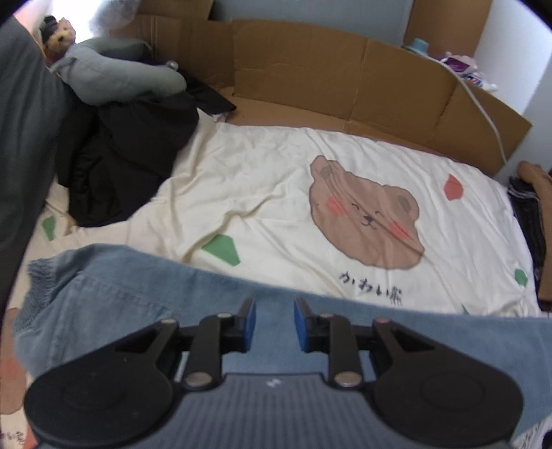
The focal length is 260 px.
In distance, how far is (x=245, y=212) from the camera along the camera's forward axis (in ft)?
1.193

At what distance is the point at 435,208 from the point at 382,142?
0.183 metres

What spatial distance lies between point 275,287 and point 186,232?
143 mm

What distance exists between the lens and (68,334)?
217 mm

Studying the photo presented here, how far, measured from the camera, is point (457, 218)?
1.309ft

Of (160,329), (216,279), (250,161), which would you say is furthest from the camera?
(250,161)

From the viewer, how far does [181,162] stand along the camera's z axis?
0.379 m

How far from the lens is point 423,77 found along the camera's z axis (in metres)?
0.378

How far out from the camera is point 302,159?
43.1cm

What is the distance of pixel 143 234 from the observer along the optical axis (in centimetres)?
32.7

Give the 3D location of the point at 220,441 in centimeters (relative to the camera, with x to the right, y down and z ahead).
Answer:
(-1.1, 4.0, 3.9)

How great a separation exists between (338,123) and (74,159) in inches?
21.22

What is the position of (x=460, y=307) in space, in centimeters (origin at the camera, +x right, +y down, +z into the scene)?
(28.7, 10.2, 31.4)

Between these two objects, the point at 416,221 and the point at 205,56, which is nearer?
the point at 416,221

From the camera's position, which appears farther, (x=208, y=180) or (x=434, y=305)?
(x=208, y=180)

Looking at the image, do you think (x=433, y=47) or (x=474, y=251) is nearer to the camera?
(x=474, y=251)

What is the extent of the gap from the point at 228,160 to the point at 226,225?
0.126 meters

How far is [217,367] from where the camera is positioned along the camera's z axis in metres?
0.065

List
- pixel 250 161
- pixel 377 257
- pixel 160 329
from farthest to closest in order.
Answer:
1. pixel 250 161
2. pixel 377 257
3. pixel 160 329

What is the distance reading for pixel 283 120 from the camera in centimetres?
52.2

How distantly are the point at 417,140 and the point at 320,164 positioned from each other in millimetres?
284

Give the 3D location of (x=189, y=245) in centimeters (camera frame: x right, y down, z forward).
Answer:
(-11.4, 0.5, 32.8)

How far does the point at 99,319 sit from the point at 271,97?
22.42 inches
